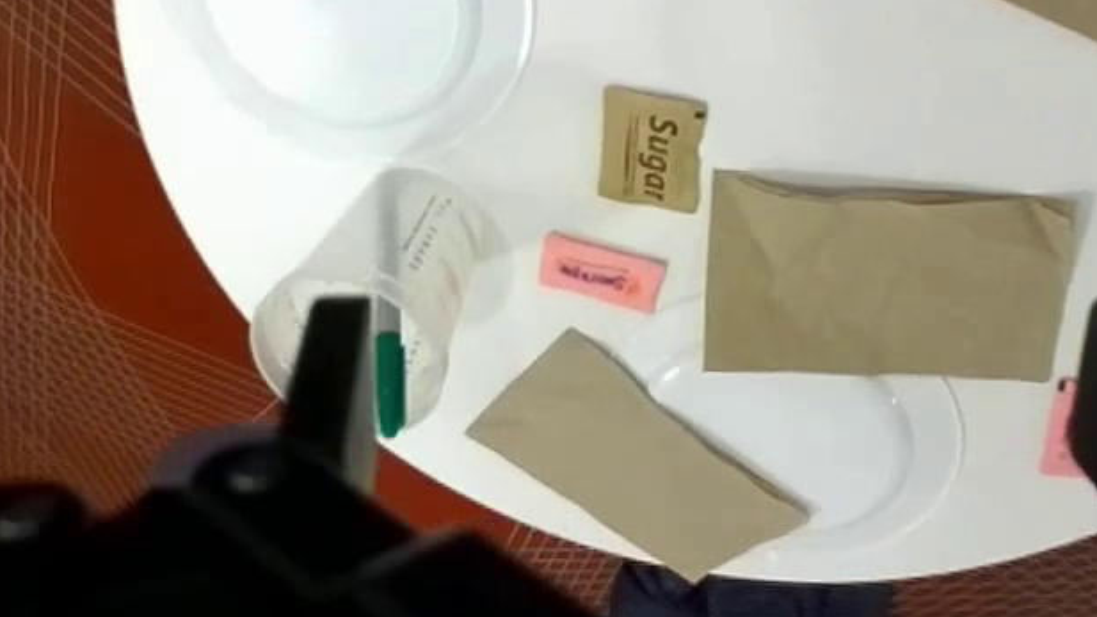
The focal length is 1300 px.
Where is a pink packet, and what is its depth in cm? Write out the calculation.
Position in the image: (601, 271)
Endpoints: (541, 257), (660, 288)
Size in the image = sqrt((660 - 541)**2 + (288 - 257)**2) = 123 px
Actual size ~ 6.2 cm
Depth = focal length * actual size / size in the image = 1300 * 6.2 / 123 = 65.5 cm
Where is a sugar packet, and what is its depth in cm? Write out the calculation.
Position in the image: (653, 148)
Endpoints: (601, 145), (699, 153)
Size in the image = sqrt((699 - 601)**2 + (153 - 145)**2) = 98 px
Actual size ~ 4.6 cm
Depth = focal length * actual size / size in the image = 1300 * 4.6 / 98 = 61.0 cm
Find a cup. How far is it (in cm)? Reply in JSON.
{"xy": [436, 251], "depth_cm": 65.5}
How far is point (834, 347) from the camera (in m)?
0.66
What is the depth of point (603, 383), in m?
0.71
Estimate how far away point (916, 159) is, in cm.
59.0
